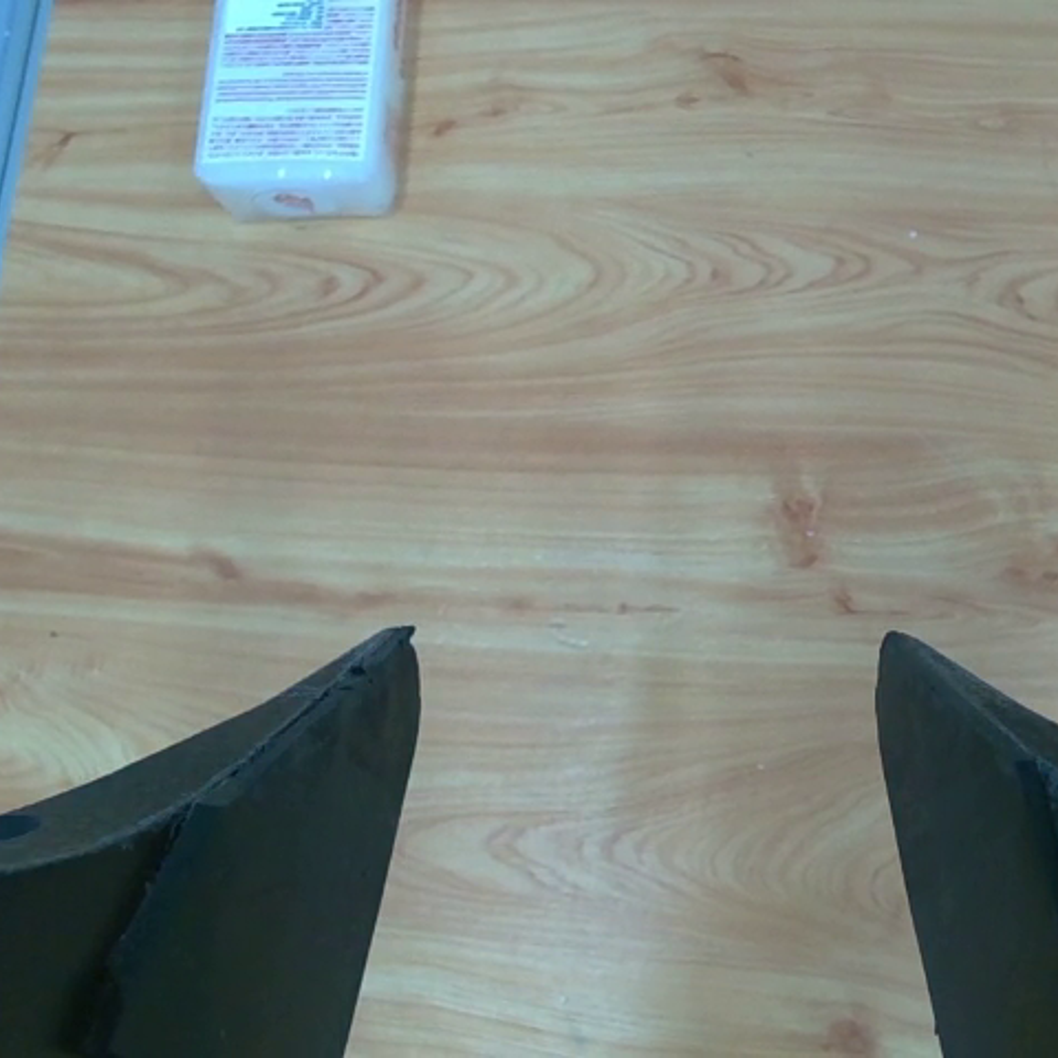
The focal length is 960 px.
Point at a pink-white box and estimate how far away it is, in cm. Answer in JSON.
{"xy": [300, 100], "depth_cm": 35.0}
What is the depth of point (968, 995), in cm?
10.5
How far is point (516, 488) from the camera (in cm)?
34.6
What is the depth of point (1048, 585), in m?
0.325
